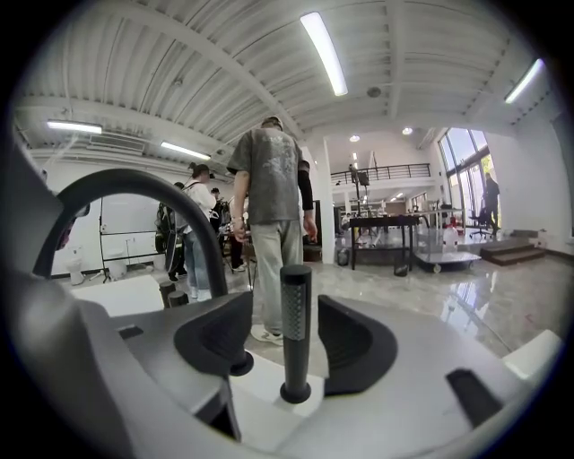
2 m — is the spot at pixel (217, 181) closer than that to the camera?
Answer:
no
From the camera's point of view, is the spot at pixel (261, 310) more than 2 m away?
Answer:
no
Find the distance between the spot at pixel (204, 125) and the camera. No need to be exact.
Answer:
2.1 m
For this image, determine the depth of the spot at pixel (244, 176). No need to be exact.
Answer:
0.7 m
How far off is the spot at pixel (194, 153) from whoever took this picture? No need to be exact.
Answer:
2.5 m
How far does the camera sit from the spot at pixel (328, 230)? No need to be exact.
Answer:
2.5 m
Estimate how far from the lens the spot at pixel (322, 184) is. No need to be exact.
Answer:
2.6 m
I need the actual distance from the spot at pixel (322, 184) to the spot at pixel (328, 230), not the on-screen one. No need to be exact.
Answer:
0.9 m
